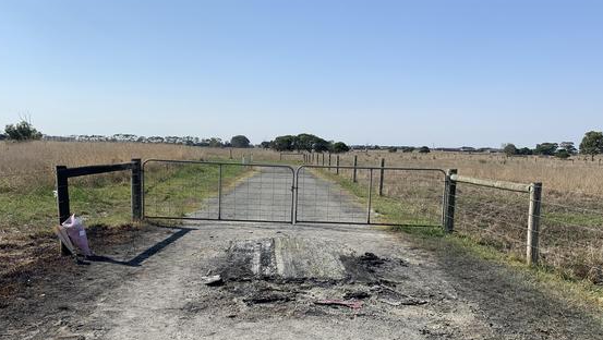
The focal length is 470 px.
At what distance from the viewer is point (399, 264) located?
23.1ft

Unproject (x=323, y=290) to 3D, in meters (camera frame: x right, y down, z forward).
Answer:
(0.25, 1.40, 5.49)

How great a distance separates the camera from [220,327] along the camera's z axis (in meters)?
4.31

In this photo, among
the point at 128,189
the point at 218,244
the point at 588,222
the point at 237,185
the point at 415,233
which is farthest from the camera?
the point at 237,185

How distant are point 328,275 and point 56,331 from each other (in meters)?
3.20

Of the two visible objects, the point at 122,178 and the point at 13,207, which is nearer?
the point at 13,207

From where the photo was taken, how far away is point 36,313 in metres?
4.49

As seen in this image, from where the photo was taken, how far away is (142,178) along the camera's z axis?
9796 mm

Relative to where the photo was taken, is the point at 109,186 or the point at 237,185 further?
the point at 237,185

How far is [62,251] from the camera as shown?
6.66 meters

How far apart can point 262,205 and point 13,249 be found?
7.58m

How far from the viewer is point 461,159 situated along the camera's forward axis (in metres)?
63.5

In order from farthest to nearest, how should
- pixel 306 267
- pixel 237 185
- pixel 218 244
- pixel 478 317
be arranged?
pixel 237 185
pixel 218 244
pixel 306 267
pixel 478 317

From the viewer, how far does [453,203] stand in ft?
31.7

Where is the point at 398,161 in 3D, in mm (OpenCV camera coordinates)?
(10801, -906, 52694)

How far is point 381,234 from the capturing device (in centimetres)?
938

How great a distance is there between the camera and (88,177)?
55.1 feet

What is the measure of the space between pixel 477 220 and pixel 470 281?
5.35 m

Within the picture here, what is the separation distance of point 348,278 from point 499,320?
1.87 m

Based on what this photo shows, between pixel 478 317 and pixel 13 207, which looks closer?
pixel 478 317

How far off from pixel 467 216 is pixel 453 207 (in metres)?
3.30

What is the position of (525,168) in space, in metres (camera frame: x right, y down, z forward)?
(15.91, -0.11, 33.85)

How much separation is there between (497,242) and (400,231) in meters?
1.84
